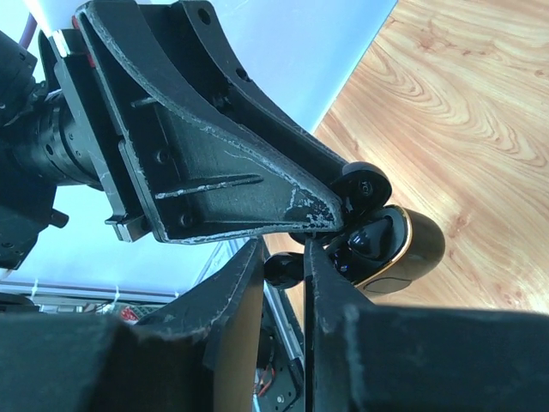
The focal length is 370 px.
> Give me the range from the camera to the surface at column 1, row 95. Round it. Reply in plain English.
The surface at column 1, row 95 lies at roughly 0.19 metres from the camera.
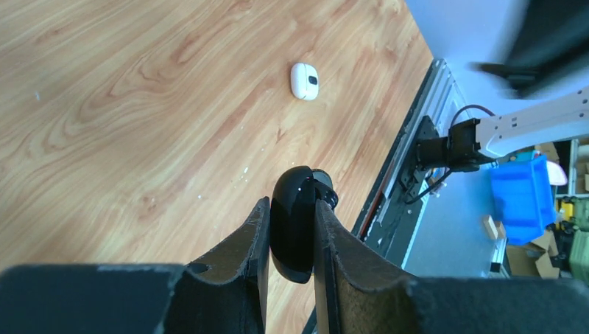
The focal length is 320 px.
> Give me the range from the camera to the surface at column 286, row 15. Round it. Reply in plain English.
The surface at column 286, row 15 lies at roughly 0.48 metres from the camera.
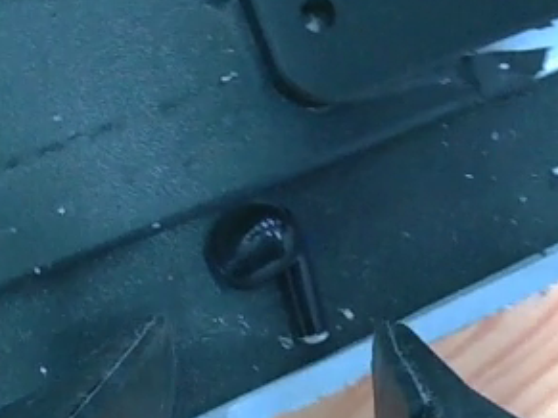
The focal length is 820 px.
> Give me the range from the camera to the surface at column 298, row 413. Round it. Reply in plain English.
The surface at column 298, row 413 lies at roughly 0.15 metres from the camera.
